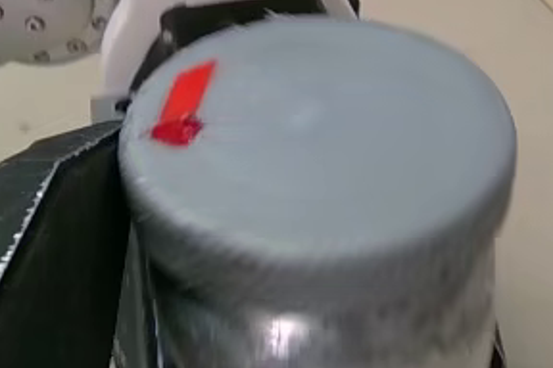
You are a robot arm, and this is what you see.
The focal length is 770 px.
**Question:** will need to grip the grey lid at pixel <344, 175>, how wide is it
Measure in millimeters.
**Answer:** Close to 44 mm.

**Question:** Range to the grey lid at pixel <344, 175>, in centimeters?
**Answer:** The camera is 8.0 cm from the grey lid at pixel <344, 175>.

